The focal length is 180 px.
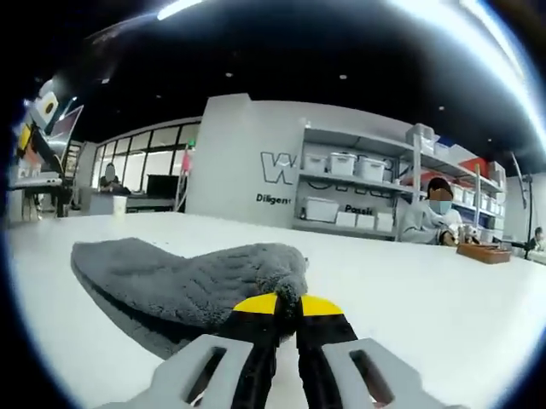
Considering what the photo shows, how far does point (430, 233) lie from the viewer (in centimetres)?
90.3

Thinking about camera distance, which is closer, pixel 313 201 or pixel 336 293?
pixel 336 293

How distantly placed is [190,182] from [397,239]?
2807 millimetres

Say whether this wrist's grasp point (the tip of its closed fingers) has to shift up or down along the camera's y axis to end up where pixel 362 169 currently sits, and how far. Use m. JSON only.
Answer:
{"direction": "up", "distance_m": 0.555}

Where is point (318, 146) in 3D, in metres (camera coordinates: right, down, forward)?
(0.510, -0.959, 2.460)

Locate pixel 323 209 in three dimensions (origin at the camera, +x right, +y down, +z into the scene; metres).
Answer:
(0.488, -0.048, 2.151)

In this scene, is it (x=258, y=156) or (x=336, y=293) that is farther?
(x=258, y=156)

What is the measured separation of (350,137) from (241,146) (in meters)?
1.575

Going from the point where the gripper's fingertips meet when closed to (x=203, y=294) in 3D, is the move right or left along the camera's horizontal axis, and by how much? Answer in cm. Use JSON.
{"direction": "left", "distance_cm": 8.7}

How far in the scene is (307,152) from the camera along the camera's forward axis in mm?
2487

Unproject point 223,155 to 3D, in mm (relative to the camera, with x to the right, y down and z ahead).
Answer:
(-912, -886, 2570)

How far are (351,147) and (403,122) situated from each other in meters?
1.291

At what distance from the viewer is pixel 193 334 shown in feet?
0.395

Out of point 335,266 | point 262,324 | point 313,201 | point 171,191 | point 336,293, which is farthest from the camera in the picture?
point 171,191

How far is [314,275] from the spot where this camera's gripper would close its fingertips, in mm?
211

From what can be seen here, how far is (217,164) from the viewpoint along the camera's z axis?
2.577m

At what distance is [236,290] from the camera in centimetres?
15.1

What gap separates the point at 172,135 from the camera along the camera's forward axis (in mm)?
3271

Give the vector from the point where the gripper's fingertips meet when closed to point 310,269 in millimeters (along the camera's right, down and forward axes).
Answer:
(45, 61, 229)

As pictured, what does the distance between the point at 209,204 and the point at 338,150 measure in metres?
2.099

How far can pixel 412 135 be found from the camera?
1.944 metres

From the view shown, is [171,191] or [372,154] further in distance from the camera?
[171,191]

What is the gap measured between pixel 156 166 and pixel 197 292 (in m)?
4.451

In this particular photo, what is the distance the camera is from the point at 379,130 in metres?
2.385

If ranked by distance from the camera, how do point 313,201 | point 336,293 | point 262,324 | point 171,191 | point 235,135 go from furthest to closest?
point 171,191 > point 235,135 > point 313,201 > point 336,293 > point 262,324

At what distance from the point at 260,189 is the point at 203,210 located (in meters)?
0.954

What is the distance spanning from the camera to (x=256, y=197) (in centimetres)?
263.0
